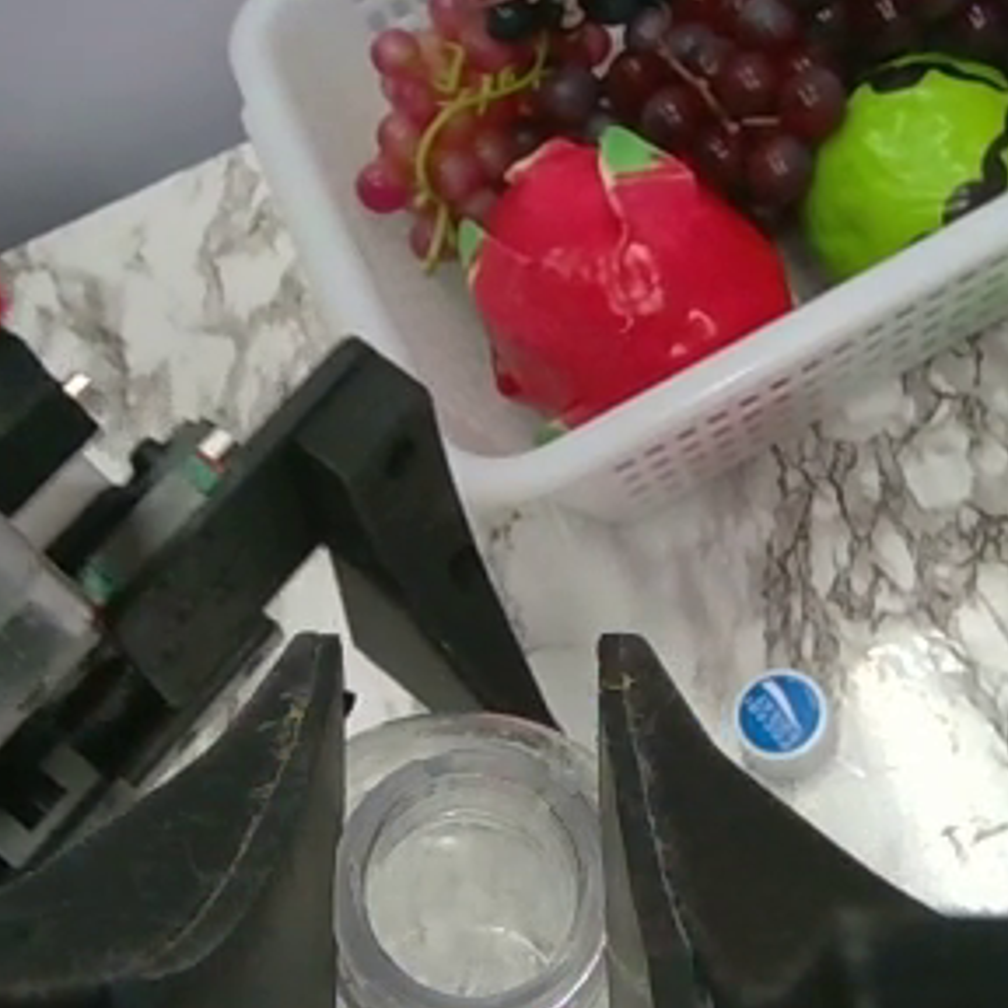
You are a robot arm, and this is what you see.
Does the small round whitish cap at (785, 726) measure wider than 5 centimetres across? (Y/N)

N

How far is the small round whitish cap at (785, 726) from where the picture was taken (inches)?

Somewhere near 16.0 inches.

